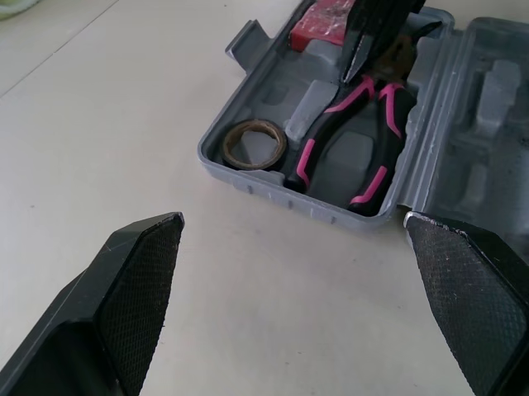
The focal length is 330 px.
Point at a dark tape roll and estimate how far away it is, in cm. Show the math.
Position in the image: (265, 127)
Opposite edges: (222, 144), (287, 144)
Span in the image = 287 - 222 = 65 px
True span ≈ 4.0 cm
Depth = focal length * true span / span in the image = 330 * 4.0 / 65 = 20.3 cm
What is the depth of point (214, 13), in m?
0.302
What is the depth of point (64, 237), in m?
0.195
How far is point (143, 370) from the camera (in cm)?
7.1
